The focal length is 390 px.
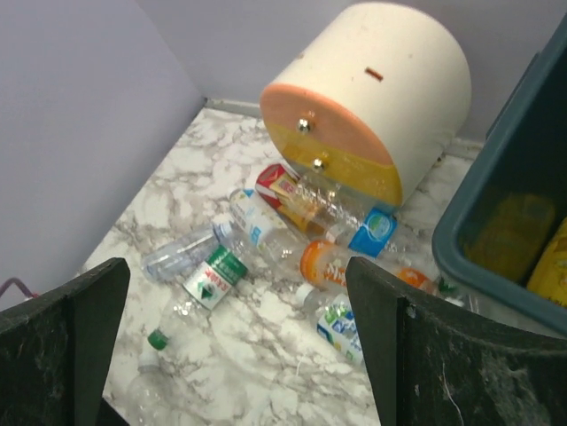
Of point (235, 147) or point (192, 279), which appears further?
point (235, 147)

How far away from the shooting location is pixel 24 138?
2.233ft

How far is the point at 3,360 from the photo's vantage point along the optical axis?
0.228ft

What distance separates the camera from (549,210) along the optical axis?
38.2 cm

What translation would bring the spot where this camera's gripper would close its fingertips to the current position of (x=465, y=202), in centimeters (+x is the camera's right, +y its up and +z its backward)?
(11.4, 2.5, -6.2)

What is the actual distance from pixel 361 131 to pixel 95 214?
0.66 m

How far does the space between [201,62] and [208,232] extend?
40.8 centimetres

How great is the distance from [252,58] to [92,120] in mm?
358

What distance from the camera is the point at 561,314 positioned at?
16.9 cm

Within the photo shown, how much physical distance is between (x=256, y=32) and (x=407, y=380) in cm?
69.1

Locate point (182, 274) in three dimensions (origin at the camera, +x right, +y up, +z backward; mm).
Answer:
(-187, -113, -692)

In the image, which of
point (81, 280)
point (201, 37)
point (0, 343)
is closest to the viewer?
point (0, 343)

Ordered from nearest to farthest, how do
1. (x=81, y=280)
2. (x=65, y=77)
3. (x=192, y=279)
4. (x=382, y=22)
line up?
1. (x=81, y=280)
2. (x=382, y=22)
3. (x=192, y=279)
4. (x=65, y=77)

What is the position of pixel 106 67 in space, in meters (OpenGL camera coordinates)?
(-0.368, 0.303, -0.769)

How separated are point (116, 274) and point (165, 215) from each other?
68.7 cm

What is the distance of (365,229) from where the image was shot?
51.7 centimetres

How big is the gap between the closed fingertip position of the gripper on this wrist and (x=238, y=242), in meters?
0.52

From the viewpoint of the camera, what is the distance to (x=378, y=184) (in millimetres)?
488

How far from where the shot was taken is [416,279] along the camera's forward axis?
454 mm

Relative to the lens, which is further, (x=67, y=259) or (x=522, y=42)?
(x=67, y=259)

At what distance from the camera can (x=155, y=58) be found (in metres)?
0.85

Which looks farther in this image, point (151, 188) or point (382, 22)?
point (151, 188)

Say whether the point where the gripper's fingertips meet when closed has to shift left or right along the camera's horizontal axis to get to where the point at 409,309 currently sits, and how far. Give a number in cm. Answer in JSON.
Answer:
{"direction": "right", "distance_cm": 4.9}

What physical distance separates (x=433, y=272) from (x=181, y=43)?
0.69 m

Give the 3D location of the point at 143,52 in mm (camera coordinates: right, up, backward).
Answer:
(-311, 354, -826)

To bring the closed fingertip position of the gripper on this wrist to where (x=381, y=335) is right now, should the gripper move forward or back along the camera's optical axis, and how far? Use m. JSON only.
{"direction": "back", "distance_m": 0.035}

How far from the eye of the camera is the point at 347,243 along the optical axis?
546 mm
